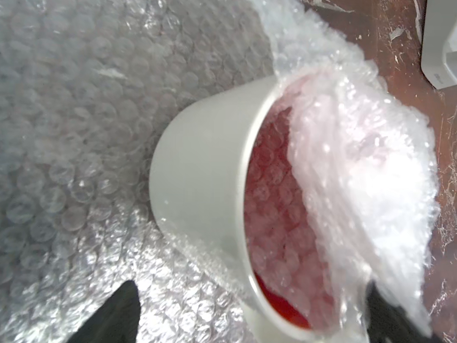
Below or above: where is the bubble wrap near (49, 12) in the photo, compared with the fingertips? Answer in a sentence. The bubble wrap near (49, 12) appears above the fingertips in the photo.
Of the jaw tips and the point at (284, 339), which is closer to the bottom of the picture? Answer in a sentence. The point at (284, 339) is closer to the bottom edge than the jaw tips.
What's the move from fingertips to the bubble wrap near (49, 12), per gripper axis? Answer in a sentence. The gripper-frame move from the fingertips to the bubble wrap near (49, 12) is 0.086 m left, 0.075 m up and 0.067 m forward.
